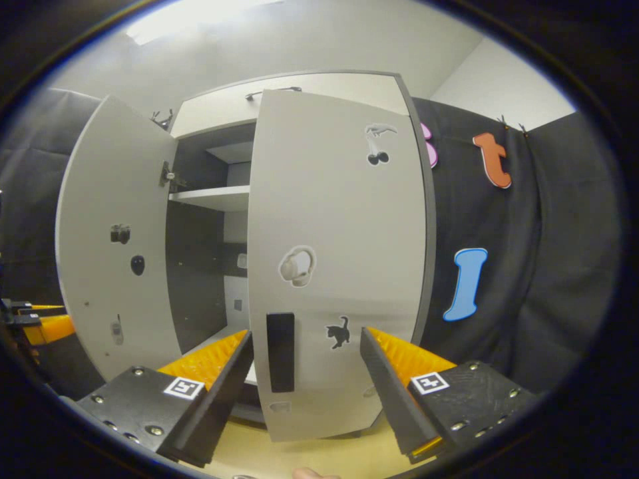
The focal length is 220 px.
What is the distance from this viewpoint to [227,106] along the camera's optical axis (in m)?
0.332

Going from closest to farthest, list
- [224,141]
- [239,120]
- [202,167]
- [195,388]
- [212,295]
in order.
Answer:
[195,388]
[239,120]
[224,141]
[202,167]
[212,295]

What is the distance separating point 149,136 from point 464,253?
36.23 inches

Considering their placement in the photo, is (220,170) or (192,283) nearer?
(192,283)

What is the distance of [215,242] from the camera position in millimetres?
583

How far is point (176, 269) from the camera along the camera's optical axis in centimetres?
39.8

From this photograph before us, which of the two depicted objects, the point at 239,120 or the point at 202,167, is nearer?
the point at 239,120

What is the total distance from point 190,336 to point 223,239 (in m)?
0.357

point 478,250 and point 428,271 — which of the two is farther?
point 478,250

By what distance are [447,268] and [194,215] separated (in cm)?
78.0

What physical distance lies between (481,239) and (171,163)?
3.030 ft

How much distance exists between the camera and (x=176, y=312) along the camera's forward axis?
380 millimetres

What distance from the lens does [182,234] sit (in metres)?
0.429

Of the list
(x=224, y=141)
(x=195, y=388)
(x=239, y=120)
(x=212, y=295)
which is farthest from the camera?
(x=212, y=295)

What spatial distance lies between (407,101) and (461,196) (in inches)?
17.22

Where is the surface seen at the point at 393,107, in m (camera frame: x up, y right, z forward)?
(0.271, 0.139, 0.299)

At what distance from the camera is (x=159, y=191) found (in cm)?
33.1

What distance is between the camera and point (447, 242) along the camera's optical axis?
0.604 m

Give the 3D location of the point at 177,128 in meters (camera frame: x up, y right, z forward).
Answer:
(0.300, -0.322, 0.347)

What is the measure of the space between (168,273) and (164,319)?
11.4cm

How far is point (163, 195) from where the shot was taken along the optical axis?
344 millimetres

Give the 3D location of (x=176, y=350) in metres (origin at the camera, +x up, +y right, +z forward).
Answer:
(-0.292, -0.324, 0.344)

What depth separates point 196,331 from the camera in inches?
17.74
